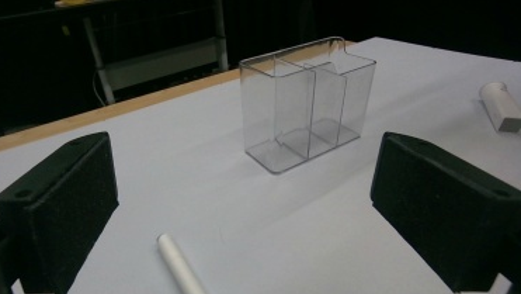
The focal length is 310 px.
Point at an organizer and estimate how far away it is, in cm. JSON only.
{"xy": [306, 82], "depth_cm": 26.8}
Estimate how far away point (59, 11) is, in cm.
103.6
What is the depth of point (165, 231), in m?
0.260
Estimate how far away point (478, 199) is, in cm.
6.3
